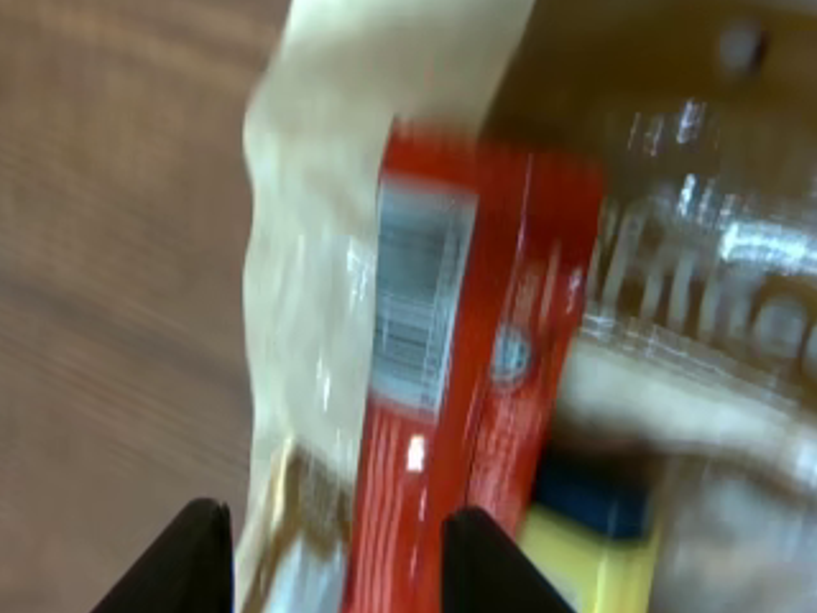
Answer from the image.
### Check this for me: is the barcode narrower than 3 cm? Answer yes or no.
yes

### the spot where the barcode at (422, 243) is: what camera-relative move (left/right, up/down, forward/back) gets the red stick pack at (491, 208) there?
left 1.0 cm, down 0.5 cm, forward 0.3 cm

